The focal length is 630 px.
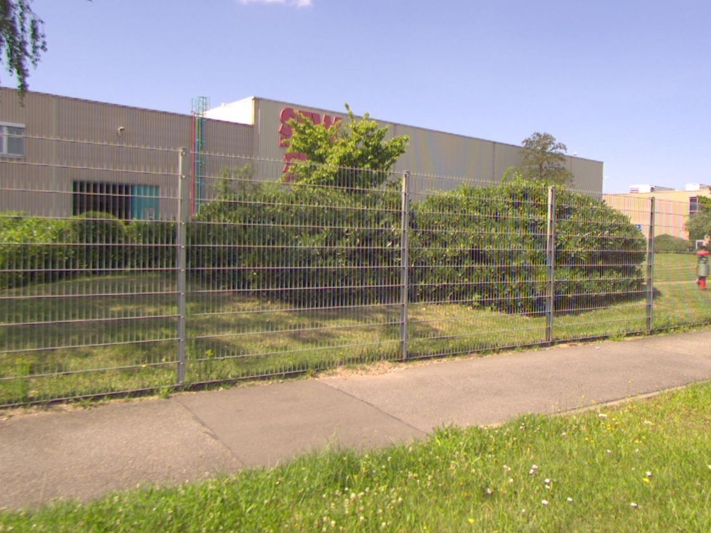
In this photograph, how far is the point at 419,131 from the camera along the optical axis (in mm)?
61750

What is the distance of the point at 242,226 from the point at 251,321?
7.38 feet

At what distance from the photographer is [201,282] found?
367 inches

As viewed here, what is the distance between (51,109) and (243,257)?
37896mm

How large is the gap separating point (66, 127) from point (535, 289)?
38.9m

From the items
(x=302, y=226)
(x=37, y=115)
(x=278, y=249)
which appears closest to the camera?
(x=278, y=249)

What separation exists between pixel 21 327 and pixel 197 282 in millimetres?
2739

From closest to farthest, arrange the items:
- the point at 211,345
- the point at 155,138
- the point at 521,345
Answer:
the point at 211,345 → the point at 521,345 → the point at 155,138

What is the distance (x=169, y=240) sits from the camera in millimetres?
9602

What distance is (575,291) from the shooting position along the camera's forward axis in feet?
35.5

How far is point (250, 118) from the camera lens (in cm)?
5016

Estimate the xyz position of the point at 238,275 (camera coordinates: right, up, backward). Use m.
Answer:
(-1.61, -0.12, -8.84)

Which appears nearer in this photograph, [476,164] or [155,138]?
[155,138]

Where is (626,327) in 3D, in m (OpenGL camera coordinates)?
(4.22, -0.91, -9.71)

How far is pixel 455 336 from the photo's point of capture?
837 cm

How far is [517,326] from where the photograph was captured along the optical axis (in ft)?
31.0

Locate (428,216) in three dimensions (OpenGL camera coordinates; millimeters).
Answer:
(1223, 800, -10400)

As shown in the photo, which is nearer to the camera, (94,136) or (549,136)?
(94,136)

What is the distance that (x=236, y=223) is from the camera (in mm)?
9642

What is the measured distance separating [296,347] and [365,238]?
2915mm

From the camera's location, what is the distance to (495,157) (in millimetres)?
69453

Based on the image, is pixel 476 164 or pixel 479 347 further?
pixel 476 164

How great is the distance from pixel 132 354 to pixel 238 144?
146 feet
